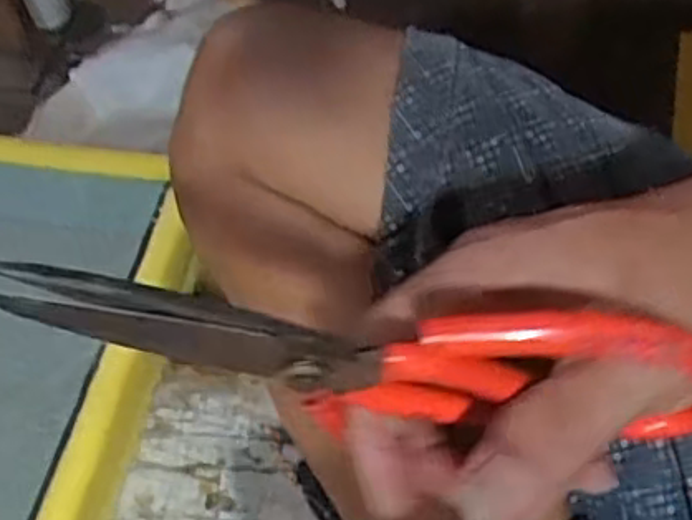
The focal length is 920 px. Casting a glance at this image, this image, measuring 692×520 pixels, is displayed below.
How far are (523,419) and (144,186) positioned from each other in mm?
393

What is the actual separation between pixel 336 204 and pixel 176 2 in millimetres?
1371

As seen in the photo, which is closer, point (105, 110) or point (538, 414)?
point (538, 414)

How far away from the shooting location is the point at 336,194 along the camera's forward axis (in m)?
0.420

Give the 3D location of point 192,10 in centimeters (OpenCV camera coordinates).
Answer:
(-26.4, -43.0, 158.9)

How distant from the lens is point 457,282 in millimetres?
255

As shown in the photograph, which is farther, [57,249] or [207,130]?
[57,249]

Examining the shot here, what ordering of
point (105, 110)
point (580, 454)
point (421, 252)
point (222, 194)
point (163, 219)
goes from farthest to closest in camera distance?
point (105, 110), point (163, 219), point (222, 194), point (421, 252), point (580, 454)

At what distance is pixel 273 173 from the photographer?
1.374 feet

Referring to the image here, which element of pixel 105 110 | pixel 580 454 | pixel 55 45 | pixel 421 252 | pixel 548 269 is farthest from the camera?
pixel 55 45

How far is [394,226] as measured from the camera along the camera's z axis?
0.393 meters

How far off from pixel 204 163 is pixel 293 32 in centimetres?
7.7

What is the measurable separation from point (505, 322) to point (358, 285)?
18.5 centimetres

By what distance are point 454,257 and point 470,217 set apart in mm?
138

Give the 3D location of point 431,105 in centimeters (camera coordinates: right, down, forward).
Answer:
(3.7, -6.8, 40.3)

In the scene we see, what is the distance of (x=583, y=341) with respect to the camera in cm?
21.3

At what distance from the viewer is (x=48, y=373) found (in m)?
0.513

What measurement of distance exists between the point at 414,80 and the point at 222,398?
9.04 inches

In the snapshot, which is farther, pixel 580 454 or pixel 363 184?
pixel 363 184

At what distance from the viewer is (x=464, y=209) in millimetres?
394

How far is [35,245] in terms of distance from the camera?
570mm

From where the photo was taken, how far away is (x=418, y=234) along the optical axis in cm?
39.4

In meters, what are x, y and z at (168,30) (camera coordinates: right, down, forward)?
(-0.301, -0.387, 1.556)
